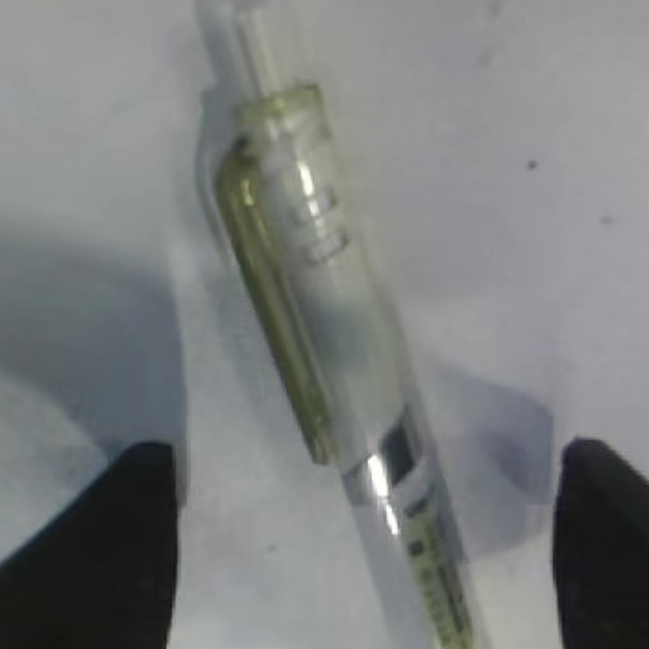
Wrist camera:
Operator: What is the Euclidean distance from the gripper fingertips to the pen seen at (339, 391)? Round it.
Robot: 2 cm away.
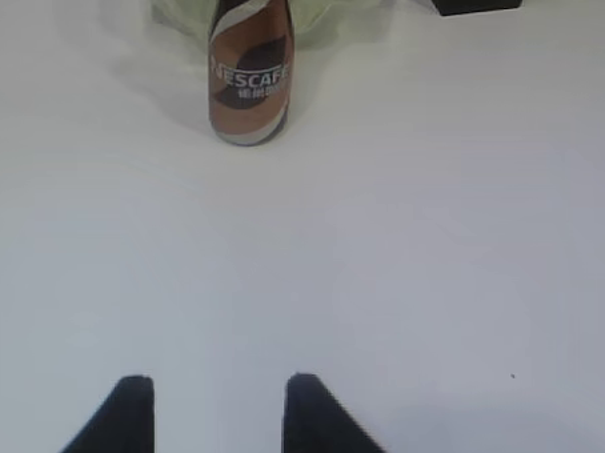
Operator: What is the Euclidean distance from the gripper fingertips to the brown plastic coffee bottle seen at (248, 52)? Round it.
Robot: 33 cm away.
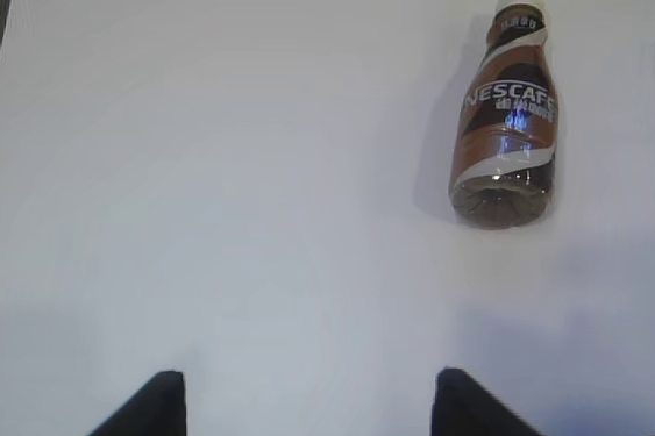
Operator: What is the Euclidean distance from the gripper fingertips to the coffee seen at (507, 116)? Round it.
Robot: 27 cm away.
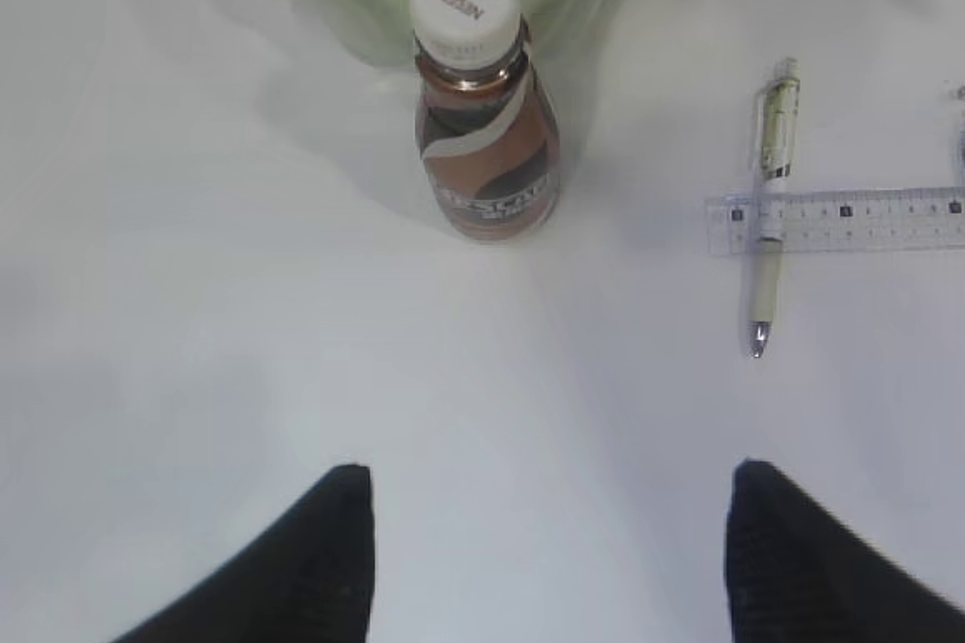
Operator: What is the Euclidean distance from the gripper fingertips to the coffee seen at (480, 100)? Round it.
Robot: 17 cm away.
